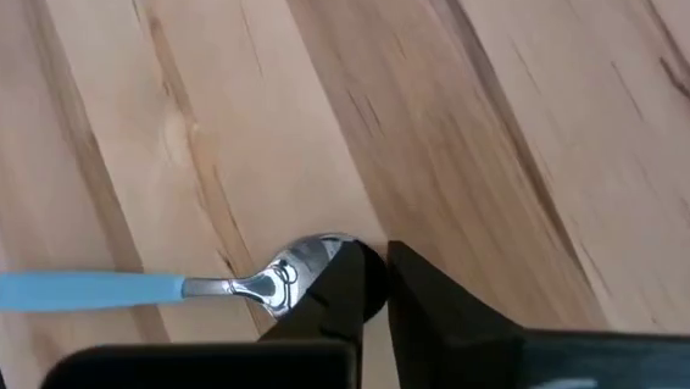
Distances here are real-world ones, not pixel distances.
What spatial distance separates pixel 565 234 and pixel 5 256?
0.212 m

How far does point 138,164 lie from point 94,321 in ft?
0.221

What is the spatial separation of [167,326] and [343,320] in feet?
0.346

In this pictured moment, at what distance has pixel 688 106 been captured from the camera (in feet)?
0.306

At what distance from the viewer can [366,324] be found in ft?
0.392

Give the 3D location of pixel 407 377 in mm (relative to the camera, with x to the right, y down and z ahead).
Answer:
(12, 36, 77)

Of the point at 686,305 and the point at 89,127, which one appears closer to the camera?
the point at 686,305

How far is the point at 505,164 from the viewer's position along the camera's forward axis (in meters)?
0.106

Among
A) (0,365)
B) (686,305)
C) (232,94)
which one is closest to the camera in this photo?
(686,305)

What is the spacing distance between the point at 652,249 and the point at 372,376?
8.2 centimetres

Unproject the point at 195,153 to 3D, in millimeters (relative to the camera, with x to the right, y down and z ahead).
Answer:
(-51, -14, 133)

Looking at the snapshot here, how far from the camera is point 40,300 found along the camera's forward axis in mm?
149

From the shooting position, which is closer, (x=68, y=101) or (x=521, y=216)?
(x=521, y=216)

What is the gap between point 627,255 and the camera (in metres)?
0.100

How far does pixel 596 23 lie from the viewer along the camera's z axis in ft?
0.318

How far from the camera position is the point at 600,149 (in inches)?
3.91

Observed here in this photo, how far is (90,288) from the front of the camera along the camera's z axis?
143 mm

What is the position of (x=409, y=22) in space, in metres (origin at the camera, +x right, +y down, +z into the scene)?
(0.018, -0.048, 0.109)

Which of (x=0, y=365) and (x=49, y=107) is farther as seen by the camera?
(x=0, y=365)

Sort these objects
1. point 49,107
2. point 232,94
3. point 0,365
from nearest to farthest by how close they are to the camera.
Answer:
point 232,94
point 49,107
point 0,365

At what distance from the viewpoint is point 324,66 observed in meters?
0.117

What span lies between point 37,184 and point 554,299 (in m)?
0.189

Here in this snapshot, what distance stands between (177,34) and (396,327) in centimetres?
11.6
